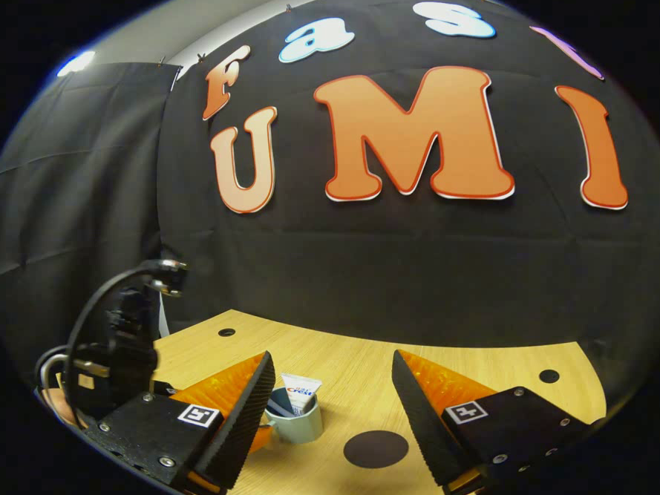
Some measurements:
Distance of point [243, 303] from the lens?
About 717 millimeters.

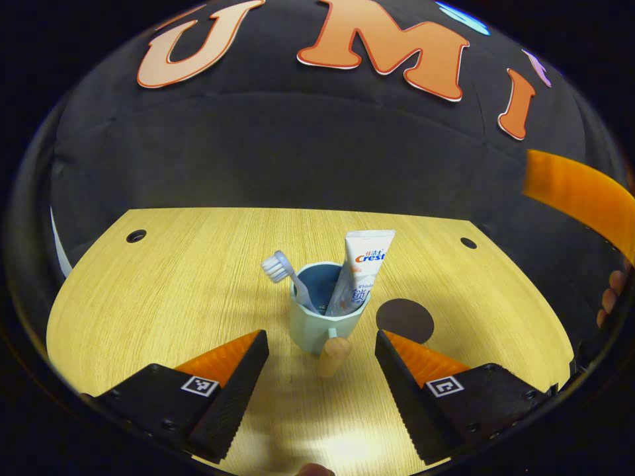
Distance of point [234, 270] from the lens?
About 346 millimeters.

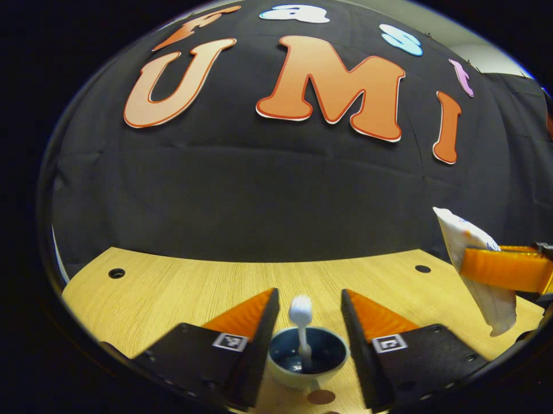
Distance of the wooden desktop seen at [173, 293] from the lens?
About 308 millimeters.

